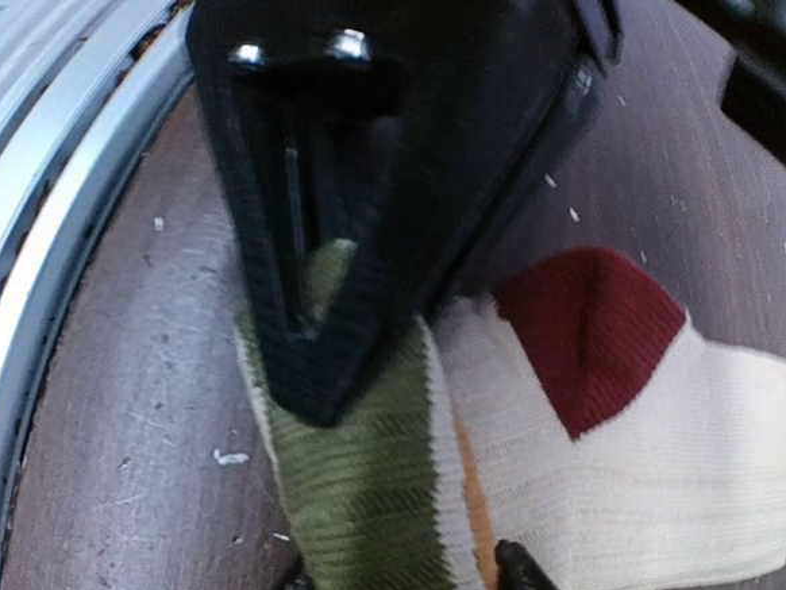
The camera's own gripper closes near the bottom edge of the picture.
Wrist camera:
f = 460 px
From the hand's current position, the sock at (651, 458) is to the right.
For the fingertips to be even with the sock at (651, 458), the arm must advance 3.4 cm.
